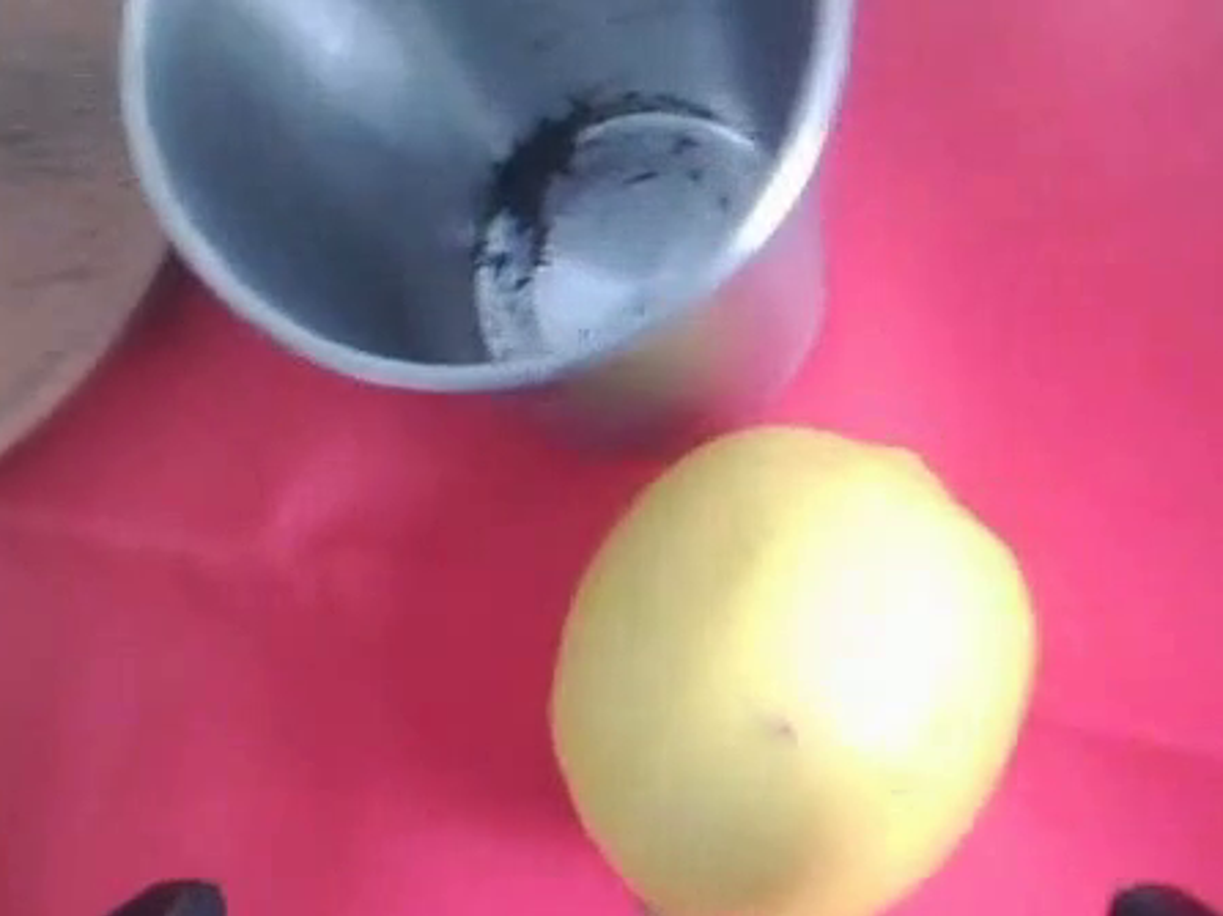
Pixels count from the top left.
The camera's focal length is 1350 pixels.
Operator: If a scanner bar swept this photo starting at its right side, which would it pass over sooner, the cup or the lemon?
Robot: The lemon.
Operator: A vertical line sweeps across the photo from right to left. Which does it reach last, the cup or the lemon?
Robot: The cup.
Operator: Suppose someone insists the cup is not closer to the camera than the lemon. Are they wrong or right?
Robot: Right.
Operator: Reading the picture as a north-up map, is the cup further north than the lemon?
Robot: Yes.
